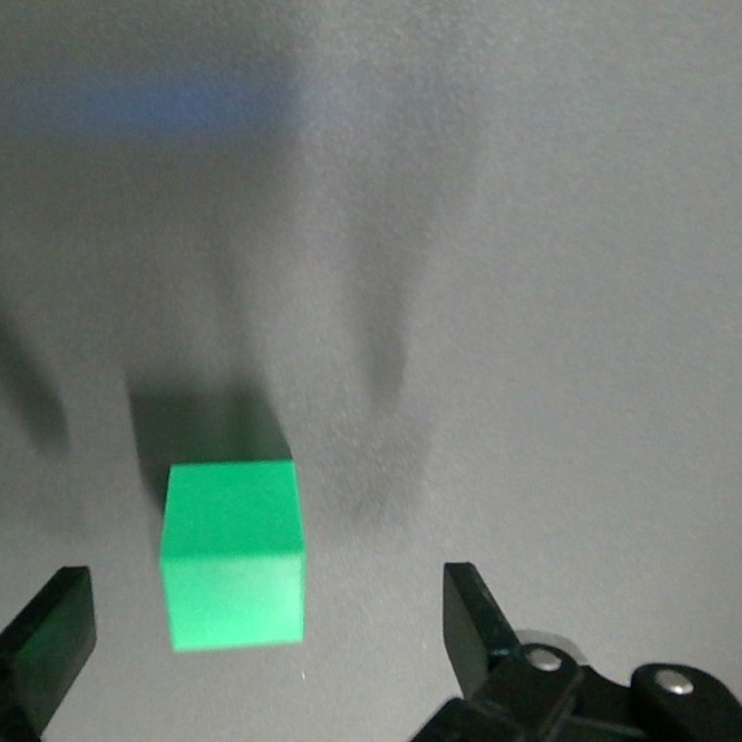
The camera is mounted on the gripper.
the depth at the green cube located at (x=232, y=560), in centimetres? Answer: 14
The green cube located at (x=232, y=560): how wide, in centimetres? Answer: 3
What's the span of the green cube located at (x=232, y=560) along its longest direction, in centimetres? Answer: 5
